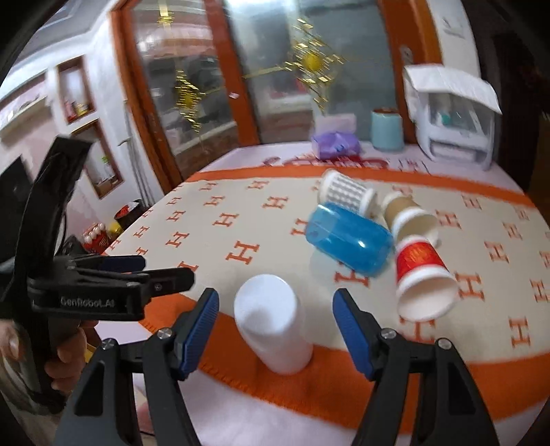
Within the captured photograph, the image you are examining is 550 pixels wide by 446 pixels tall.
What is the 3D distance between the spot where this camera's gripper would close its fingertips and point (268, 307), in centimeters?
2.1

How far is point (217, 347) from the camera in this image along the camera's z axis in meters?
0.212

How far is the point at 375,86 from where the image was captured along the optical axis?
0.549 metres

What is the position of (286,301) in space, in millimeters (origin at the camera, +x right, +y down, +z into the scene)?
(8, 46, 144)

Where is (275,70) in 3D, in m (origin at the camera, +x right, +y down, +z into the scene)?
(0.001, -0.651, 0.638)

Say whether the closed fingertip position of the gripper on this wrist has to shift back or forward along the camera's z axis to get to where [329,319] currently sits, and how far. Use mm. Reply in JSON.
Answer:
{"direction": "forward", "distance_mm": 86}

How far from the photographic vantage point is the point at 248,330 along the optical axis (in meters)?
0.133

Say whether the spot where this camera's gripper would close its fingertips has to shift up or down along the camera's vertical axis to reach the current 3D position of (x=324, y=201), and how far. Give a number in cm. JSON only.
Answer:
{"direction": "up", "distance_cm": 9.4}

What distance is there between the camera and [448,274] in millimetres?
145

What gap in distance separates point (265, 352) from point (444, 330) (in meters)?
0.195

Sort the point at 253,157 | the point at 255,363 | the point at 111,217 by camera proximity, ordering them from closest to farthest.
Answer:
the point at 255,363 < the point at 253,157 < the point at 111,217

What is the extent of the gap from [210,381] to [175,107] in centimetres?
134.3

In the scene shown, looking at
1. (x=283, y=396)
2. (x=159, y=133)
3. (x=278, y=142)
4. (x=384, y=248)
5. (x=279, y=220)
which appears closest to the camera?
(x=283, y=396)

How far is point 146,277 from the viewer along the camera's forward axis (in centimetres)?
11.5

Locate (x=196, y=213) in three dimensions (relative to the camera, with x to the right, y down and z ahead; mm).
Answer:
(-191, -54, 479)

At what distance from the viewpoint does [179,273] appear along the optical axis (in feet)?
0.470

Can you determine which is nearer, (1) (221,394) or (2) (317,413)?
(2) (317,413)

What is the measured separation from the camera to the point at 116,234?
1.254 metres

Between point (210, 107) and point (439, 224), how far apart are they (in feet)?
4.705

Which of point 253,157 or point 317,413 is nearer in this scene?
point 317,413

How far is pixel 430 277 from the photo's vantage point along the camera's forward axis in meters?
0.149

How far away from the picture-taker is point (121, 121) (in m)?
1.028

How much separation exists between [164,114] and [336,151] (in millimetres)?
1193

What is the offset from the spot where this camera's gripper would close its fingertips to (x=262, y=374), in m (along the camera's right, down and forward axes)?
(-0.014, 0.104, 0.050)

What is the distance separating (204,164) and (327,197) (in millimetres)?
1564

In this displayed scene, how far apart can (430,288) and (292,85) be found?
32.18 inches

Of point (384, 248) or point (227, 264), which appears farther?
point (227, 264)
